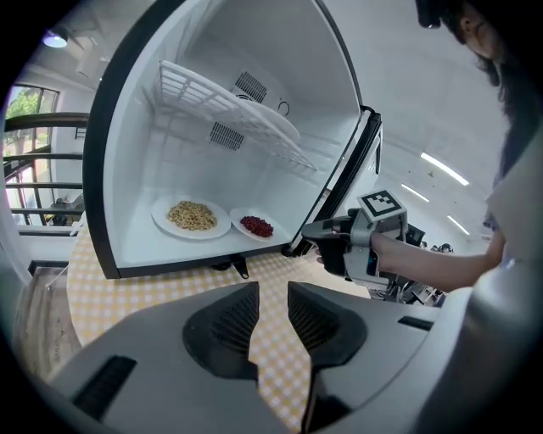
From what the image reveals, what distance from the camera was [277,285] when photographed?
27.3 cm

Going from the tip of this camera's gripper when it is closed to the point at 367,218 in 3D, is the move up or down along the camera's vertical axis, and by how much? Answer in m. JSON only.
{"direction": "up", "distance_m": 0.054}

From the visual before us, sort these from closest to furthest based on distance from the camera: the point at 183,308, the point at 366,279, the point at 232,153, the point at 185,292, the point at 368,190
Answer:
the point at 183,308 < the point at 366,279 < the point at 185,292 < the point at 232,153 < the point at 368,190

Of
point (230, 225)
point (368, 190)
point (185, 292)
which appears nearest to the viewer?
point (185, 292)

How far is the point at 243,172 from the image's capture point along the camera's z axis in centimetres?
38.2

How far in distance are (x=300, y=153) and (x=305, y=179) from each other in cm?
10.8

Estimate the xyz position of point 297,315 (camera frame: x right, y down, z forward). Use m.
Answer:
(0.021, 0.084, 0.094)

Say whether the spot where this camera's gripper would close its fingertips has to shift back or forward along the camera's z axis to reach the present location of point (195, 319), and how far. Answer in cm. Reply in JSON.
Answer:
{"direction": "back", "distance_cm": 6.1}

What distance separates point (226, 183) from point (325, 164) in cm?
28.5

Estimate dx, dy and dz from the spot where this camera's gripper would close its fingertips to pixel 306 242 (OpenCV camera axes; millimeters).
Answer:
(90, 18, 253)

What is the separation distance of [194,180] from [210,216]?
132mm

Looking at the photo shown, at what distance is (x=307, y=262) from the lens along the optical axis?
41.0 cm

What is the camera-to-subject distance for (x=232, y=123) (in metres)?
0.229

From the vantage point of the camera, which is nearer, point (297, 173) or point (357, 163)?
point (357, 163)

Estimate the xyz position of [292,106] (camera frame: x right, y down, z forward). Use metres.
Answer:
(0.062, -0.364, 0.335)

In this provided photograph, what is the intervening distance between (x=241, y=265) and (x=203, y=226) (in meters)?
0.106

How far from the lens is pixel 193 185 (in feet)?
0.972

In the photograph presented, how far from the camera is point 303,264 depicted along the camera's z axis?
0.392m

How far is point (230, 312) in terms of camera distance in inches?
2.79

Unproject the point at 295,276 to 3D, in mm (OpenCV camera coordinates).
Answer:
(61, 157, 323)

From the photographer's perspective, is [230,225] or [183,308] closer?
[183,308]

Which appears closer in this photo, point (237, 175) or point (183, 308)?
point (183, 308)

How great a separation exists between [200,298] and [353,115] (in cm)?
45.7

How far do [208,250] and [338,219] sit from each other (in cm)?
23.2

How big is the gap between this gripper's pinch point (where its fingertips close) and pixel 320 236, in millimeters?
149

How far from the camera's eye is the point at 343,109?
0.854ft

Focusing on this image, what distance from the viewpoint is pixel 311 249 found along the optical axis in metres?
0.387
